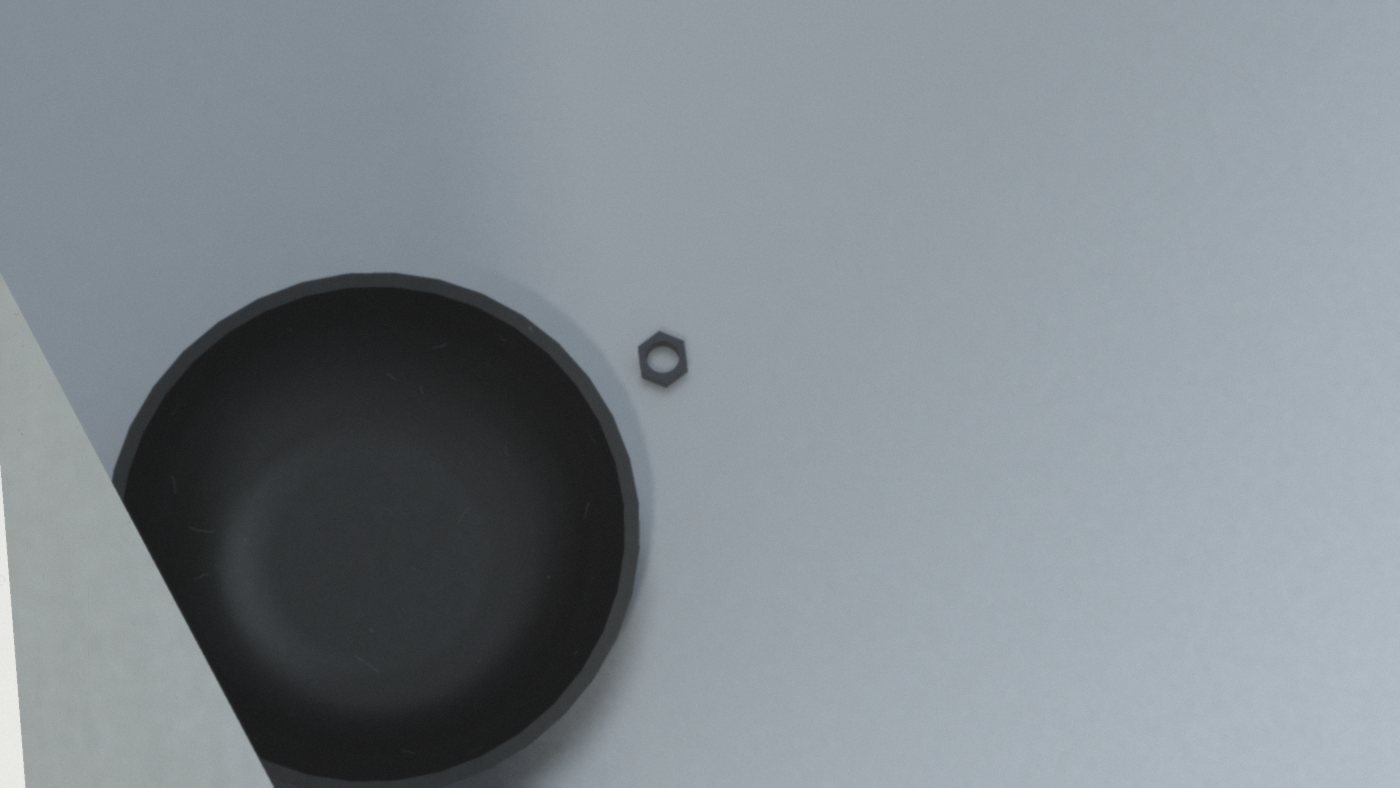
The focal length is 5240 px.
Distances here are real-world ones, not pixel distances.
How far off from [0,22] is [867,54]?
0.181 meters

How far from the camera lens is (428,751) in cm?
104.4

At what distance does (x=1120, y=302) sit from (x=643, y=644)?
0.399 feet

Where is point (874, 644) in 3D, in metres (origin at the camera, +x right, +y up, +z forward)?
(0.035, -0.051, 1.066)

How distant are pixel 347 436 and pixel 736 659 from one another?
0.092 m

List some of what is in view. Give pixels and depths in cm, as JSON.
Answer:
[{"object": "nut", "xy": [662, 342], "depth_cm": 107.7}]

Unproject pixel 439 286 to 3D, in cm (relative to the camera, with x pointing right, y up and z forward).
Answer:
(-5.2, 2.2, 105.3)

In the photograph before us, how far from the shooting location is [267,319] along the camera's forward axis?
1054 millimetres

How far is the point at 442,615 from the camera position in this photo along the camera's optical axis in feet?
3.489

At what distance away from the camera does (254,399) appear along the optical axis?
1064 mm

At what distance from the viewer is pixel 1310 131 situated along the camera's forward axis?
1090 millimetres

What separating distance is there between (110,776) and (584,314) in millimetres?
424

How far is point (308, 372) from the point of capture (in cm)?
106.6

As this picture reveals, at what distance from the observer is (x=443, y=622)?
3.488ft

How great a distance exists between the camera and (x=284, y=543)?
42.00 inches

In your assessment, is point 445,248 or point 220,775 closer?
point 220,775
